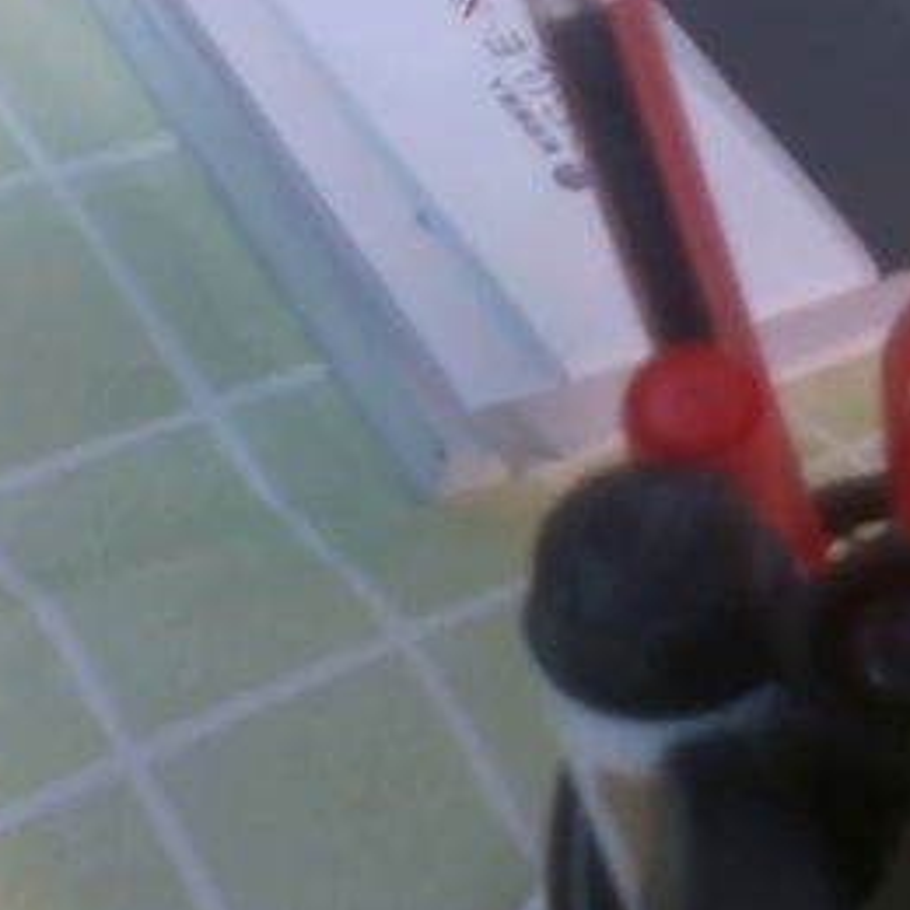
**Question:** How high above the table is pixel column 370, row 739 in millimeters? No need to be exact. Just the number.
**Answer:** 0

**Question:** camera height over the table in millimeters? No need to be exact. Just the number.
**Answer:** 225

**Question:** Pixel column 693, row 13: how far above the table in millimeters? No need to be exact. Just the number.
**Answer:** 27

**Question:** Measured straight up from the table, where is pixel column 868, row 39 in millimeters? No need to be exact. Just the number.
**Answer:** 28

